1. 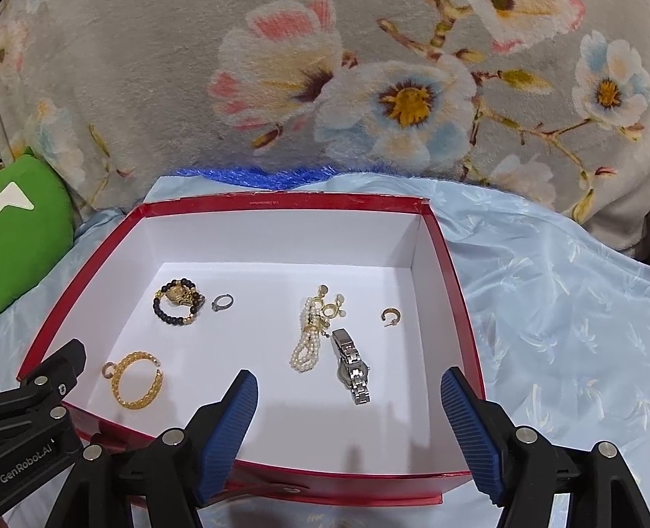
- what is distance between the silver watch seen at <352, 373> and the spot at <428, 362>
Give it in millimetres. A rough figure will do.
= 63
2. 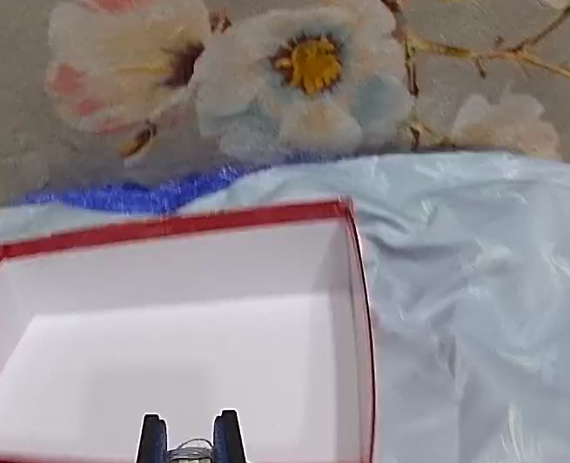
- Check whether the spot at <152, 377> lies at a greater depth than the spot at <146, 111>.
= No
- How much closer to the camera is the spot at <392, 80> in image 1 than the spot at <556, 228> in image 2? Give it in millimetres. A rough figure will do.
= 136
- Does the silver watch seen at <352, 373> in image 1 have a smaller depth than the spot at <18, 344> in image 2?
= Yes
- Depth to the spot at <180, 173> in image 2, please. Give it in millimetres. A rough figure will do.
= 580
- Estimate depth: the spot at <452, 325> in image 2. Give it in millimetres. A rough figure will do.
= 393
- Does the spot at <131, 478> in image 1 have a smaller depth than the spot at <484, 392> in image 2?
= Yes
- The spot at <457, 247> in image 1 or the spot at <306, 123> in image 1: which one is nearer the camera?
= spot at <457, 247> in image 1
